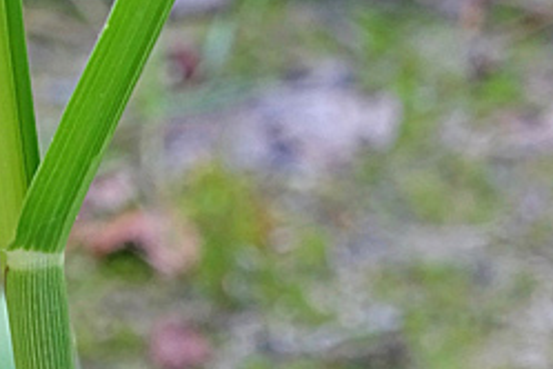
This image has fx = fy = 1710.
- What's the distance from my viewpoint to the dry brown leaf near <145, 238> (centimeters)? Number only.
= 44.9
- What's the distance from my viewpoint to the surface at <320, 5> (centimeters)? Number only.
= 54.3
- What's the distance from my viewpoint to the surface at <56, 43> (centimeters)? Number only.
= 53.2
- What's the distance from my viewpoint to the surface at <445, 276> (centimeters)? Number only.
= 43.9
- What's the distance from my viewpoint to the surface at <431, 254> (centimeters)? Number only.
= 44.7
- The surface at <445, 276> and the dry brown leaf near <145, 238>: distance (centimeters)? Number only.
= 7.8
